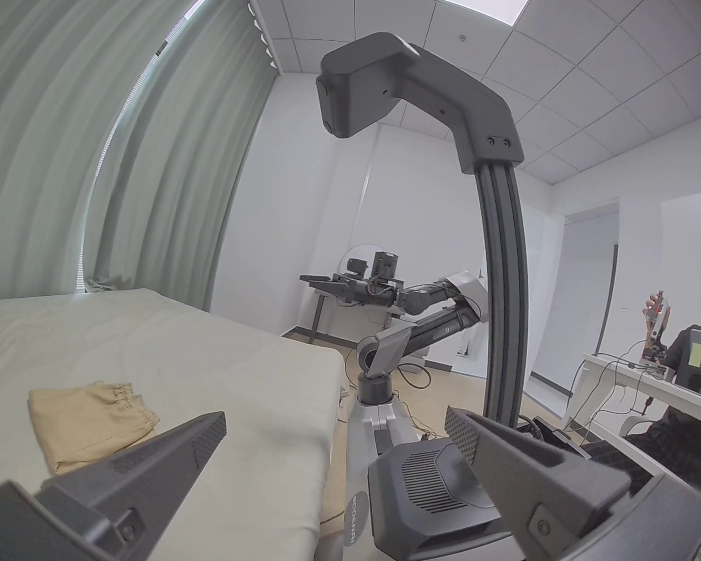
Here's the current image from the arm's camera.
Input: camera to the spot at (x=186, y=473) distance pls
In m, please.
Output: 0.05 m
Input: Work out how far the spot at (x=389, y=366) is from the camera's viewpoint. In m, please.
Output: 0.51 m
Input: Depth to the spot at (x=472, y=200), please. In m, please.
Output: 2.87 m
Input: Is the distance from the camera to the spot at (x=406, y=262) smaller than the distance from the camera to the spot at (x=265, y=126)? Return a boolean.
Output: False
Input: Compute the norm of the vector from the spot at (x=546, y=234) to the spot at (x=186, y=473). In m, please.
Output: 4.10 m
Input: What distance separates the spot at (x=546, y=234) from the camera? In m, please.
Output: 2.87 m
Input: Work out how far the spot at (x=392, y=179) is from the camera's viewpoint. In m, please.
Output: 2.91 m
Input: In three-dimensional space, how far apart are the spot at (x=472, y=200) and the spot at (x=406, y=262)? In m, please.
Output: 1.24 m
